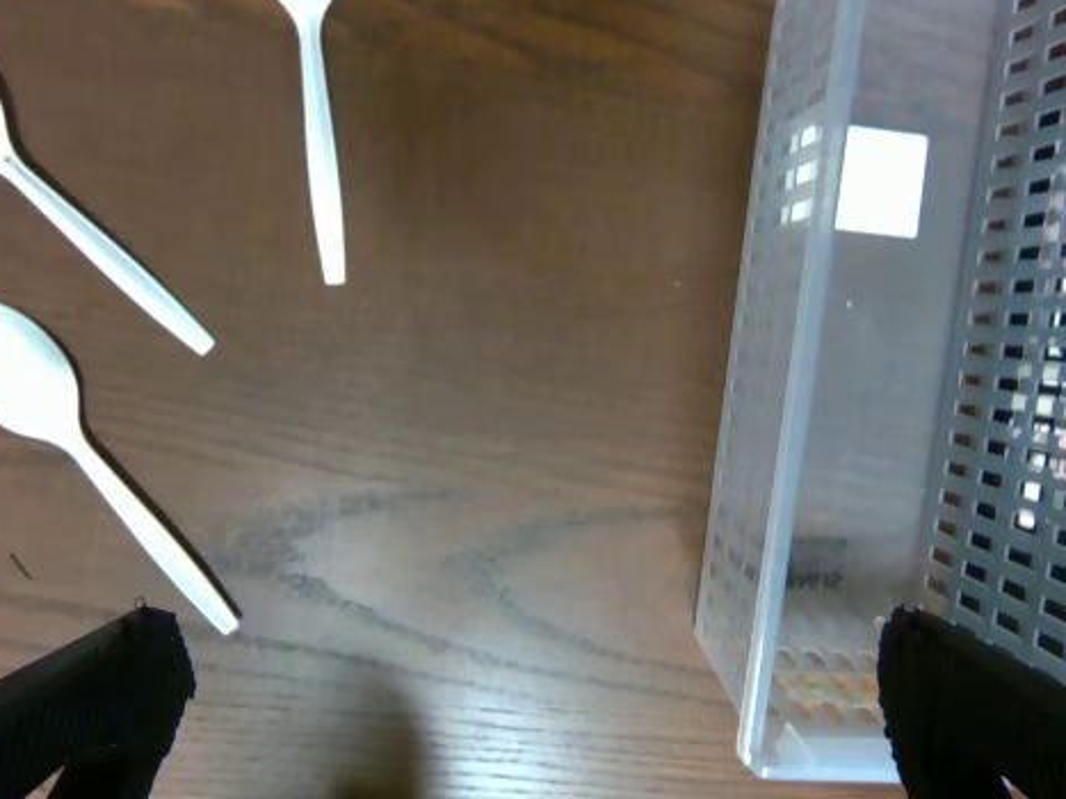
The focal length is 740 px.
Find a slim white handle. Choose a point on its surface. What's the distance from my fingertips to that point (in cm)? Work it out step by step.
Where the fingertips would meet: pixel (516, 651), depth ~ 9.5 cm
Slim white handle: pixel (90, 238), depth ~ 29.3 cm
Forward = object depth - fingertip depth = 29.3 - 9.5 = 19.8 cm
Right of the fingertips ~ -17.2 cm
Down from the fingertips ~ -9.4 cm
Distance = sqrt(forward**2 + right**2 + down**2) = sqrt(19.8**2 + (-17.2)**2 + (-9.4)**2) = 27.9 cm
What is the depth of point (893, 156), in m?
0.33
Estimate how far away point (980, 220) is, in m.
0.33
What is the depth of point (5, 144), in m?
0.28
